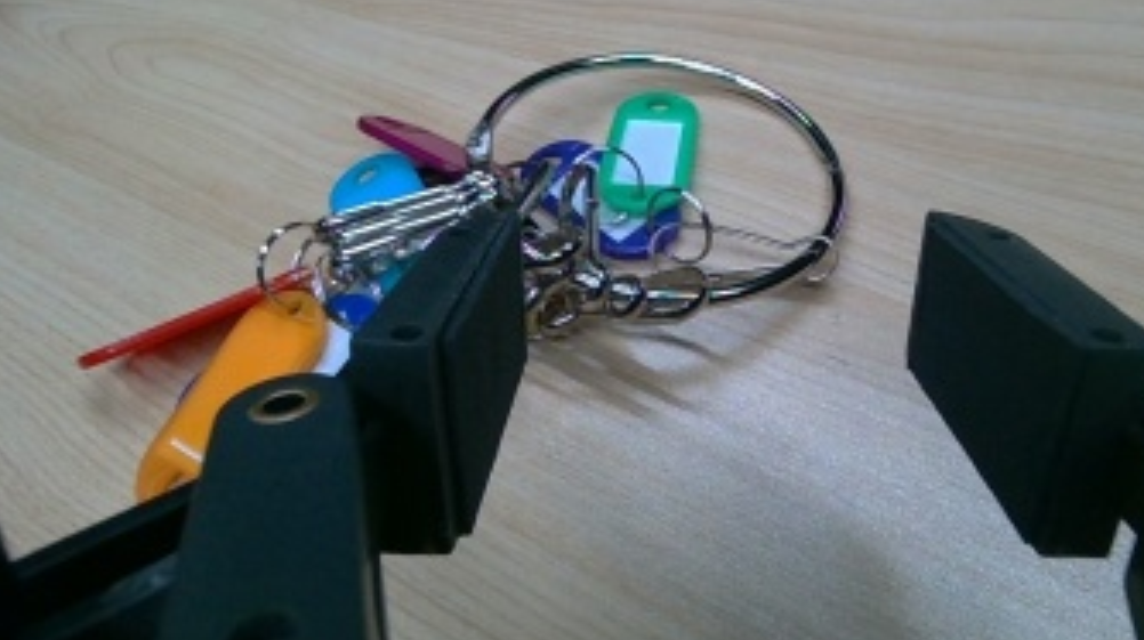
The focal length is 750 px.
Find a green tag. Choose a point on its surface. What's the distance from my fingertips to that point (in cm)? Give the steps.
Where the fingertips would meet: pixel (718, 282), depth: about 11.2 cm
Green tag: pixel (659, 121), depth: about 18.9 cm
Forward = object depth - fingertip depth = 18.9 - 11.2 = 7.7 cm
Right of the fingertips: about -0.9 cm
Down from the fingertips: about -3.6 cm
Total distance = sqrt(forward^2 + right^2 + down^2) = sqrt(7.7^2 + (-0.9)^2 + (-3.6)^2) = 8.5 cm
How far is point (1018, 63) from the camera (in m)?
0.20
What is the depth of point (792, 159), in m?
0.18
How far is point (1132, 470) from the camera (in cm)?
7.0
